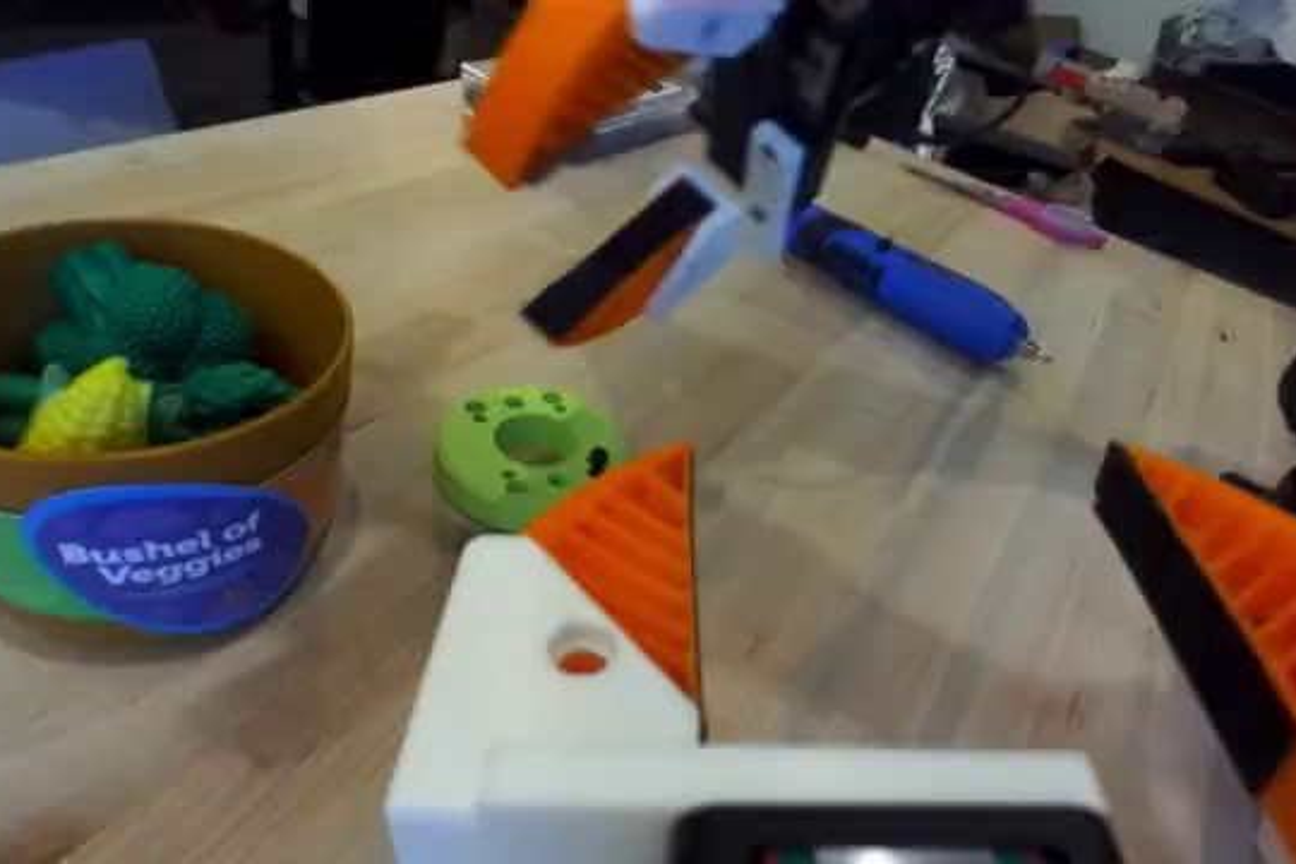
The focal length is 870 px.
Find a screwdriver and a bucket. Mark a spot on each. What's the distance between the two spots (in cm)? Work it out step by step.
Screwdriver: pixel (918, 286), depth ≈ 59.8 cm
Bucket: pixel (176, 565), depth ≈ 26.7 cm
Gap in the image plane ≈ 34.3 cm
Depth gap = 59.8 - 26.7 = 33.1 cm
Straight-line distance = √(gap in the image plane² + depth gap²) = √(34.3² + 33.1²) = 47.7 cm
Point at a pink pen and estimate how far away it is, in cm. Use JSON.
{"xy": [1014, 202], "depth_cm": 86.7}
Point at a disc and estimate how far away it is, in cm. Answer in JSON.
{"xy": [522, 457], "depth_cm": 41.4}
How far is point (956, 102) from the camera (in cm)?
158.1
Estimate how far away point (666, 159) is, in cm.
76.4
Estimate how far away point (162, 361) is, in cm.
30.4
